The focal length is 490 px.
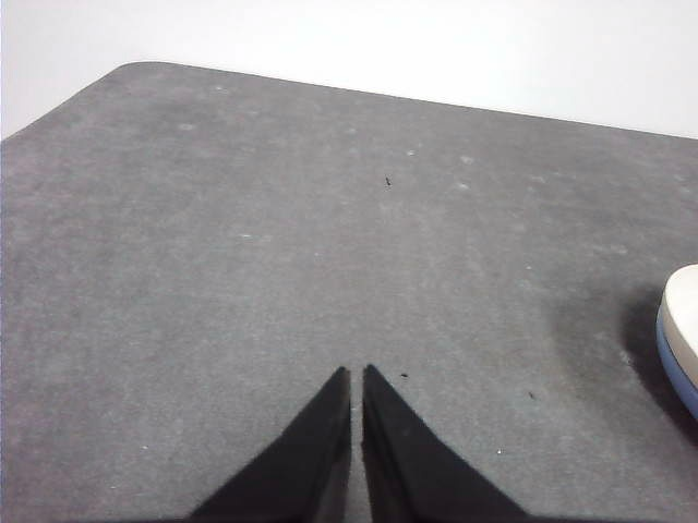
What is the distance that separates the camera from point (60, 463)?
0.211 m

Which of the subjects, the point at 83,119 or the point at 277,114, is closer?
the point at 83,119

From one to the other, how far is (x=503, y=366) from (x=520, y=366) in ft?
0.037

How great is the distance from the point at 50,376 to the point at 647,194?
57.0cm

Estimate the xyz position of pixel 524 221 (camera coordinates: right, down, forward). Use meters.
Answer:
(0.152, -0.037, 0.451)

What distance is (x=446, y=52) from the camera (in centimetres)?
68.0

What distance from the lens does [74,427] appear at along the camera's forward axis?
0.225 m

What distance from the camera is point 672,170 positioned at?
61.8 centimetres

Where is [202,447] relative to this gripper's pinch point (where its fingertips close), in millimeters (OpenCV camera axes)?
(-71, 55, 103)

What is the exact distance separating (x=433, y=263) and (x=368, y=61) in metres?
0.419

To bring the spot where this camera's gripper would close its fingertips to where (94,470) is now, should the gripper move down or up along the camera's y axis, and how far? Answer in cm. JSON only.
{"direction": "down", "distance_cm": 5.9}

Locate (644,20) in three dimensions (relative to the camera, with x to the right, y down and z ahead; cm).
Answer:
(38.0, -32.1, 65.7)

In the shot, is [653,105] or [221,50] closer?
[221,50]

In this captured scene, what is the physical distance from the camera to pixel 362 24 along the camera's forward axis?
2.166ft

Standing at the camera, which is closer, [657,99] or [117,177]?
[117,177]

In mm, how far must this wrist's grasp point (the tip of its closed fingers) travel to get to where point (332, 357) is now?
161

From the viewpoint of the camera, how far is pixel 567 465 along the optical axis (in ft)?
0.804

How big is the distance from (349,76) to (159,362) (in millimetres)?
544

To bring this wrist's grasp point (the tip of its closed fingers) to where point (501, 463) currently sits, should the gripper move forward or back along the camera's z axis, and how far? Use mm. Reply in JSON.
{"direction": "forward", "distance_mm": 118}

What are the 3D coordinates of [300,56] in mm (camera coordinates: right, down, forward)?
(-78, -283, 681)

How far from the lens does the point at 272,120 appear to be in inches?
22.26

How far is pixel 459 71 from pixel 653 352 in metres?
0.496

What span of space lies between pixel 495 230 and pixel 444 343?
16.2cm

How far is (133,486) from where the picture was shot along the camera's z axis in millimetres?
207

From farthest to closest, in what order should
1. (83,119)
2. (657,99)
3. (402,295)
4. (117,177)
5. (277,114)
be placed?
(657,99) → (277,114) → (83,119) → (117,177) → (402,295)

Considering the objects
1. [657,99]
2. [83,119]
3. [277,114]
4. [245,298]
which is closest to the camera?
[245,298]

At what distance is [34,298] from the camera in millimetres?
287
